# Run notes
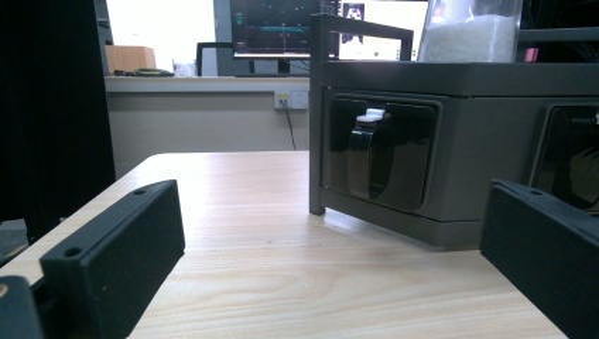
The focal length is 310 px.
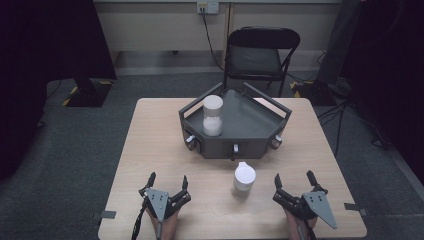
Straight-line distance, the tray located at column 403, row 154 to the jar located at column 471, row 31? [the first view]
Somewhere around 0.139 m.
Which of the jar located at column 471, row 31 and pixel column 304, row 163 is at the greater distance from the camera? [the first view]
I'd go with pixel column 304, row 163.
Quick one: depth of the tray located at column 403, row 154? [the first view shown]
The camera is 0.180 m from the tray located at column 403, row 154.
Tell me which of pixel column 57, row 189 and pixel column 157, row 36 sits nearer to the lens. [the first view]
Pixel column 57, row 189 is nearer.
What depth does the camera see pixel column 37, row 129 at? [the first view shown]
Its depth is about 1.123 m.
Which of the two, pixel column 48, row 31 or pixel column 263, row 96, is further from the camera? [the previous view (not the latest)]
Farther: pixel column 263, row 96
